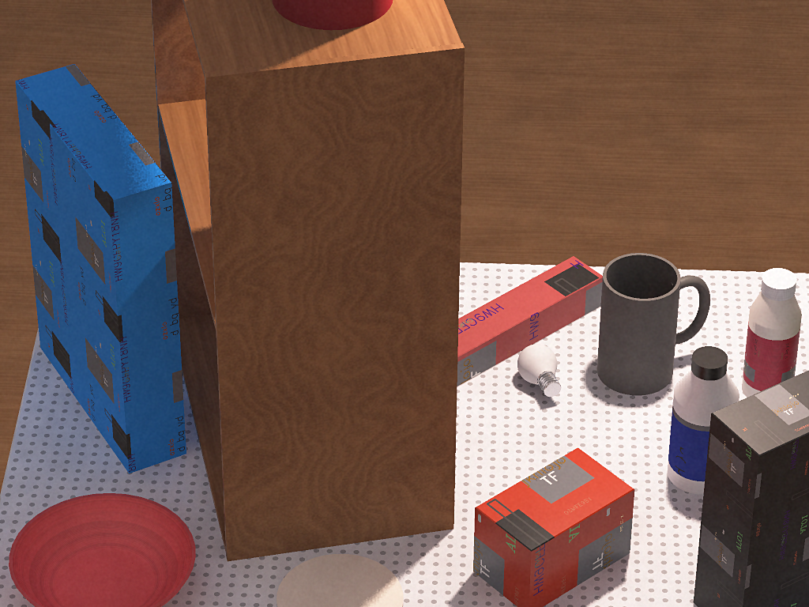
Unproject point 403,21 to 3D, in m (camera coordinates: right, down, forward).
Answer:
(-0.001, -0.212, 2.172)

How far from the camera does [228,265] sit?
2222mm

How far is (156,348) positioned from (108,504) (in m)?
0.14

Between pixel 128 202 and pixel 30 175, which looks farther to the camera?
pixel 30 175

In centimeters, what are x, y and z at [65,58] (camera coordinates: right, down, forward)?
(-48.4, -35.0, 412.2)

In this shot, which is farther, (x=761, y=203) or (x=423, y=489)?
(x=761, y=203)

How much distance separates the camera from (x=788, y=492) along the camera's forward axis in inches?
88.92

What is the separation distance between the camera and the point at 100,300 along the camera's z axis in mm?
2419

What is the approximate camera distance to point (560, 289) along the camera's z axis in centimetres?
264.7

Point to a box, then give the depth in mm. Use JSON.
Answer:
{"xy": [103, 265], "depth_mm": 2382}

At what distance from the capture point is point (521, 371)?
258.2 centimetres

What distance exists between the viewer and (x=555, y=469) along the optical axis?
7.859 feet

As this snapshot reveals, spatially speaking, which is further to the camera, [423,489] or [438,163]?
[423,489]

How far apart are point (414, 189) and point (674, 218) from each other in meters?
1.65

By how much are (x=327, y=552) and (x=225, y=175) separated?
403 mm

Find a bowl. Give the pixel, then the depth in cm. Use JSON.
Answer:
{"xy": [103, 553], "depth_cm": 241.4}

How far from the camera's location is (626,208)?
384.8 centimetres

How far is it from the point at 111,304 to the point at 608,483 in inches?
17.25

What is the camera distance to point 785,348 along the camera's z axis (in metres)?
2.54
